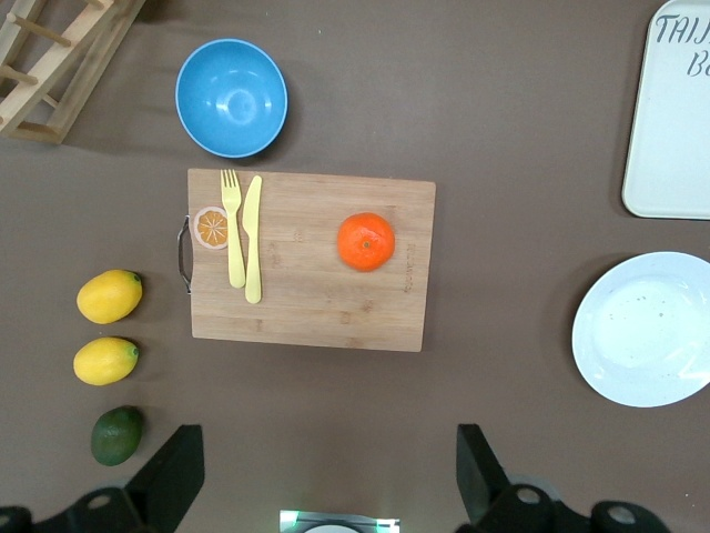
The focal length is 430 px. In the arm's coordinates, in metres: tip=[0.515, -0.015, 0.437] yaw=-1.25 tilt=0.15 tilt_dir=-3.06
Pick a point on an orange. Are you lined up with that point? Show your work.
Orange: at (366, 235)
Where the gripper would land: (360, 249)
Error right in the picture ≈ 0.008 m
Error up in the picture ≈ 0.016 m
Picture right, in the arm's axes = (cos(yaw), sin(yaw)) = (cos(-1.25), sin(-1.25)) = (0.315, -0.949)
Picture up, in the arm's axes = (-sin(yaw), cos(yaw)) = (0.949, 0.315)
Move = error right × picture right + error up × picture up = 0.008 × (0.315, -0.949) + 0.016 × (0.949, 0.315) = (0.018, -0.003) m
Goal = tip + move = (0.515, -0.015) + (0.018, -0.003) = (0.533, -0.018) m
Length of the move = √(0.018² + (-0.003)²) = 0.018 m
Lined up (within 0.02 m)? 0.018 < 0.02, so yes
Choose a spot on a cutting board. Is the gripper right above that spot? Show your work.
Cutting board: at (318, 302)
Where the gripper would land: (360, 249)
Error right in the picture ≈ -0.062 m
Error up in the picture ≈ -0.086 m
Picture right, in the arm's axes = (cos(yaw), sin(yaw)) = (cos(-1.25), sin(-1.25)) = (0.315, -0.949)
Picture up, in the arm's axes = (-sin(yaw), cos(yaw)) = (0.949, 0.315)
Move = error right × picture right + error up × picture up = -0.062 × (0.315, -0.949) + (-0.086) × (0.949, 0.315) = (-0.101, 0.032) m
Goal = tip + move = (0.515, -0.015) + (-0.101, 0.032) = (0.414, 0.017) m
Length of the move = √((-0.101)² + 0.032²) = 0.106 m
Lined up (within 0.02 m)? 0.106 ≥ 0.02, so no
